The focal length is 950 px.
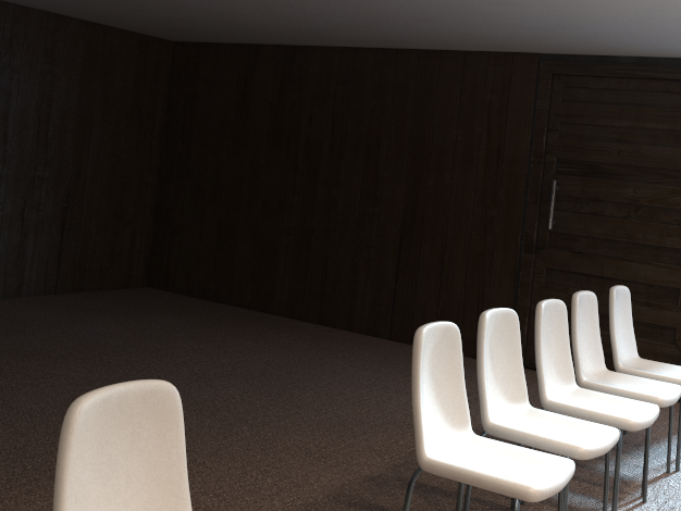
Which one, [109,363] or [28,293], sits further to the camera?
[28,293]

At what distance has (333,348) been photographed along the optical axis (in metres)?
7.56

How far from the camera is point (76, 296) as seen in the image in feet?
28.5

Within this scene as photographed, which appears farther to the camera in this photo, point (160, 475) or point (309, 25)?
point (309, 25)

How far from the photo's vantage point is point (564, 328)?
4764 mm

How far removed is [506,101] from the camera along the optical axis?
24.6ft

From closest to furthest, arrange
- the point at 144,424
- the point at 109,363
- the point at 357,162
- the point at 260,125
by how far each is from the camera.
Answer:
the point at 144,424
the point at 109,363
the point at 357,162
the point at 260,125

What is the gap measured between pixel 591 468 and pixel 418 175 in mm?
3364

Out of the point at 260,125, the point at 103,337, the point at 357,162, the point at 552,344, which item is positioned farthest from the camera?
the point at 260,125

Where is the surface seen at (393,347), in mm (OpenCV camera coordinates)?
(427, 727, 7853)

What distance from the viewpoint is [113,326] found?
751 centimetres

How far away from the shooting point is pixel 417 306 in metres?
7.99

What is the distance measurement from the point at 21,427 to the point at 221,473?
108 centimetres

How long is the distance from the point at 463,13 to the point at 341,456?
2782 mm

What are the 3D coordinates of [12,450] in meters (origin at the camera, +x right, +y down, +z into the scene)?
(-1.48, 0.87, 4.50)

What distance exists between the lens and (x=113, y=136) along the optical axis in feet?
29.2

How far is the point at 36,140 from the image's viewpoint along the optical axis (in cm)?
818

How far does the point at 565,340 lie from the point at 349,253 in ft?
12.2

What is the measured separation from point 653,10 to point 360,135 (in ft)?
11.6

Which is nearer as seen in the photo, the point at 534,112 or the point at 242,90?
the point at 534,112

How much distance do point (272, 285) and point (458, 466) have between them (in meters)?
5.55

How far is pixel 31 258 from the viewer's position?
8.36m

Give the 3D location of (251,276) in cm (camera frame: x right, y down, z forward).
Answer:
(-82, 18, 891)
